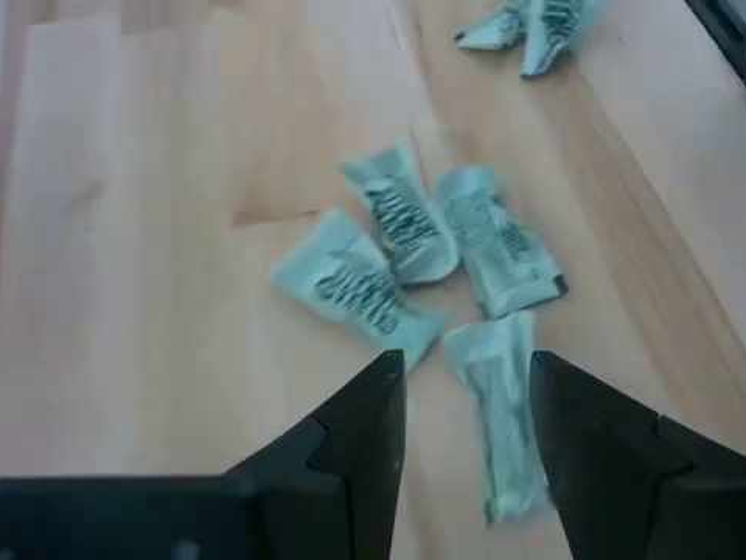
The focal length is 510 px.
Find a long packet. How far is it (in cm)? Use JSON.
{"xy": [490, 347], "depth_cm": 16.5}
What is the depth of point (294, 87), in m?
0.223
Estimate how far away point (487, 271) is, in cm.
17.8
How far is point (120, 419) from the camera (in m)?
0.161
